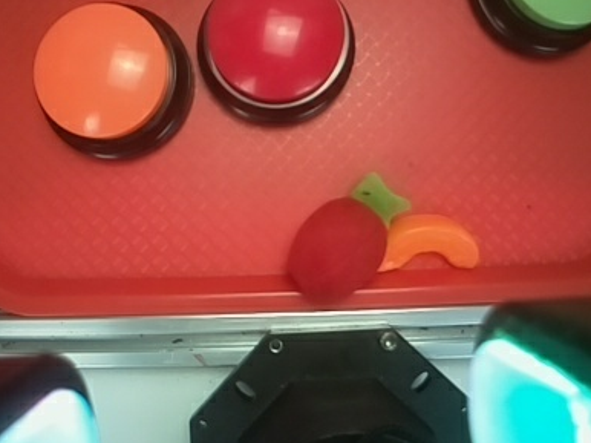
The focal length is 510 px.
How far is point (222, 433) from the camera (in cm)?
26.2
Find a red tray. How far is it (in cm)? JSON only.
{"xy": [536, 152], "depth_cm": 29.2}
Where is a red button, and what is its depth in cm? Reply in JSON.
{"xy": [274, 32], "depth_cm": 26.0}
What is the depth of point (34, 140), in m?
0.286
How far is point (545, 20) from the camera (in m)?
0.262
